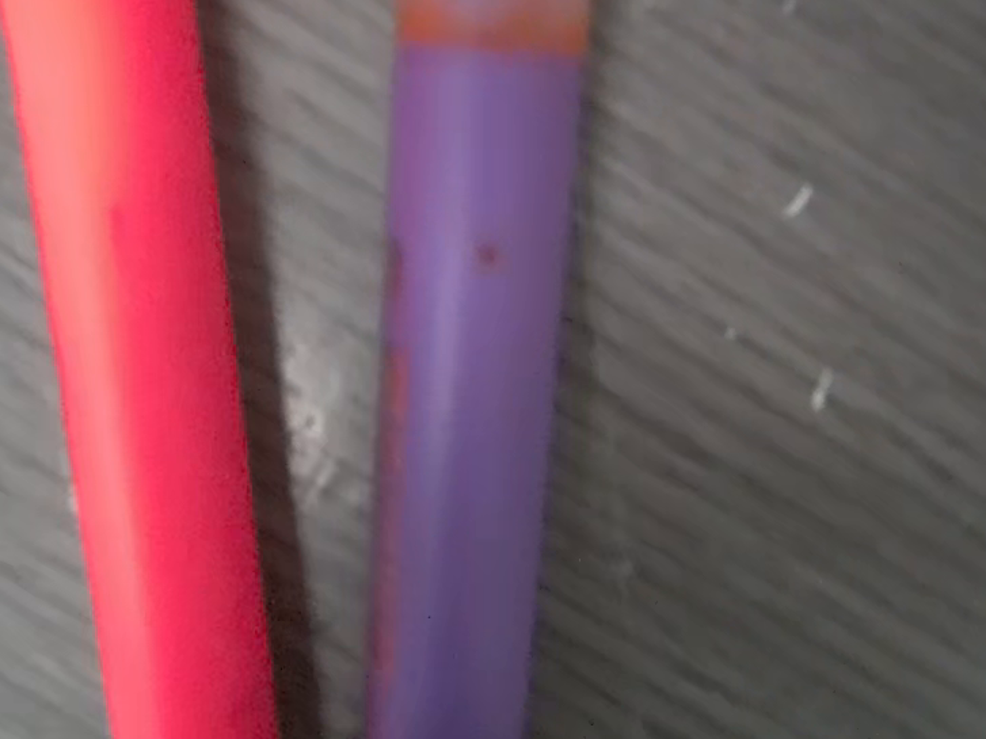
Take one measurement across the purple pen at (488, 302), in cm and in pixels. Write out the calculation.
True size ≈ 1.4 cm
Edges: (386, 294), (559, 309)
Size in pixels = √((559 − 386)² + (309 − 294)²) = 174 px
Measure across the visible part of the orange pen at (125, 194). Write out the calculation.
True size ≈ 1.4 cm
Edges: (32, 206), (215, 184)
Size in pixels = √((215 − 32)² + (206 − 184)²) = 184 px
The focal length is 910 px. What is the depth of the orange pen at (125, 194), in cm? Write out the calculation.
Depth = focal length × true size / size in pixels = 910 × 1.4 / 184 = 6.9 cm
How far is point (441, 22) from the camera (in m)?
0.07
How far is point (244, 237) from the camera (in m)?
0.09
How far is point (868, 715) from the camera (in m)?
0.09
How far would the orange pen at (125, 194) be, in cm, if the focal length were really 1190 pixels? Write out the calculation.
Depth = focal length × true size / size in pixels = 1190 × 1.4 / 184 = 9.1 cm
